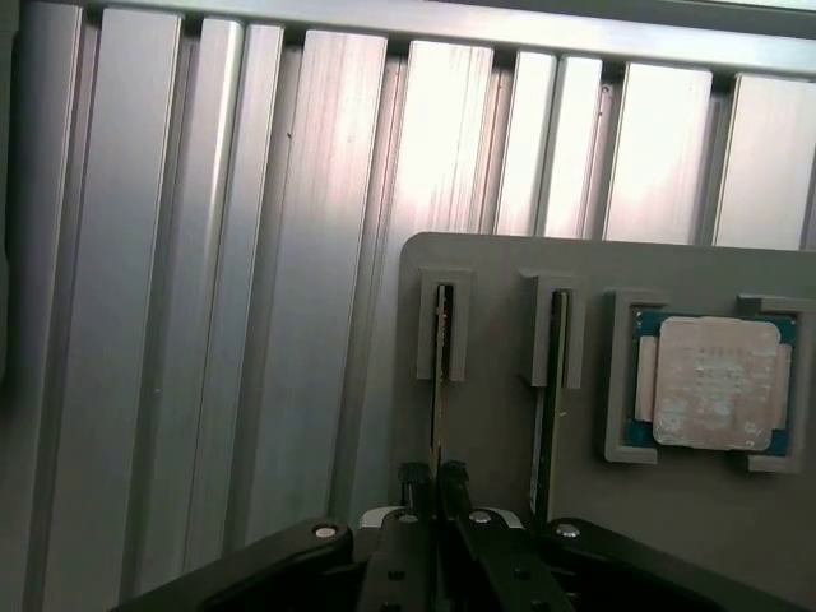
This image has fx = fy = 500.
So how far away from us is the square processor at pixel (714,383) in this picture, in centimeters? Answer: 16.3 cm
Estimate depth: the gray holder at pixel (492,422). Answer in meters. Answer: 0.178 m
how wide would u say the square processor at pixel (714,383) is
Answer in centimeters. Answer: 4.9 cm
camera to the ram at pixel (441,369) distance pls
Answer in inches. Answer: 6.4 in
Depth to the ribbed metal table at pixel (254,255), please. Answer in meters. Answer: 0.191 m
